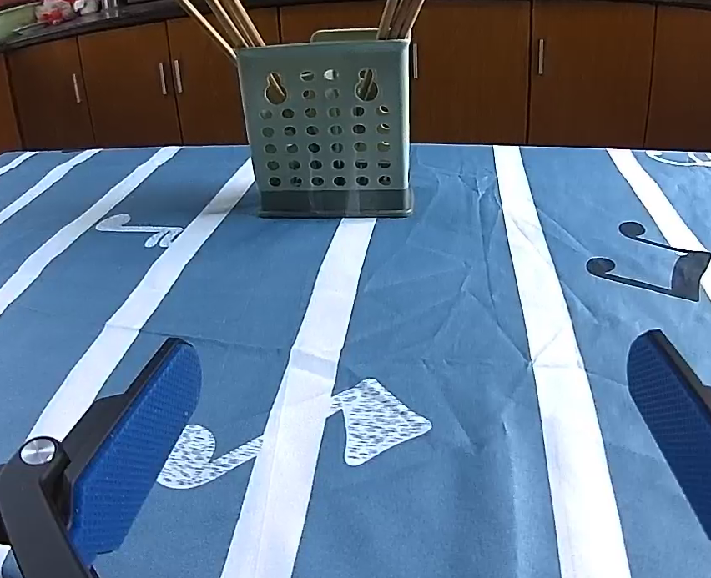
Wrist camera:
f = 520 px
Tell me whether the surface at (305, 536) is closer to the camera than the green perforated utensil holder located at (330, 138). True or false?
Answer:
true
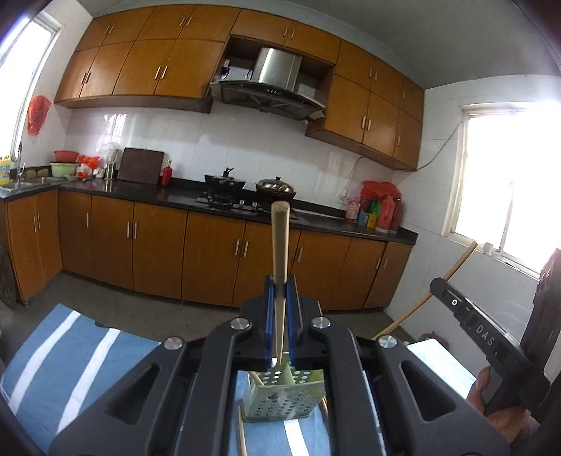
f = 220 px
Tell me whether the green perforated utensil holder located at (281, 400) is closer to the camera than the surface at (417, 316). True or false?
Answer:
true
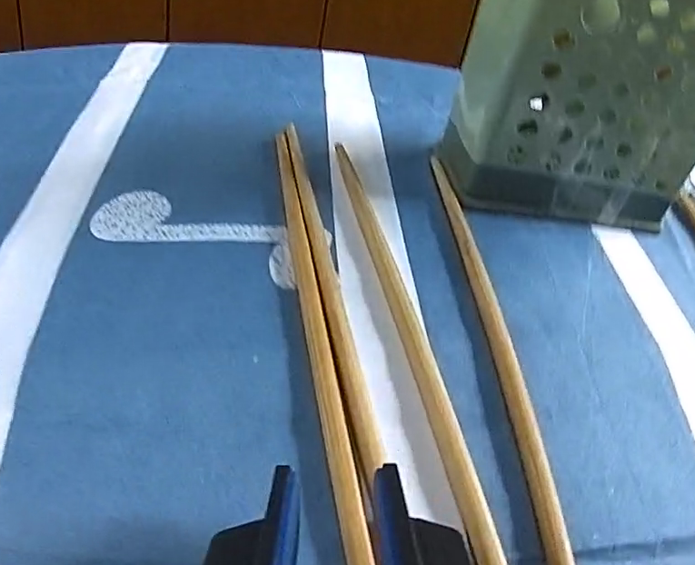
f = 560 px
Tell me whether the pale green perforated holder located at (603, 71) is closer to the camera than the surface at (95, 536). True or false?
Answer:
false
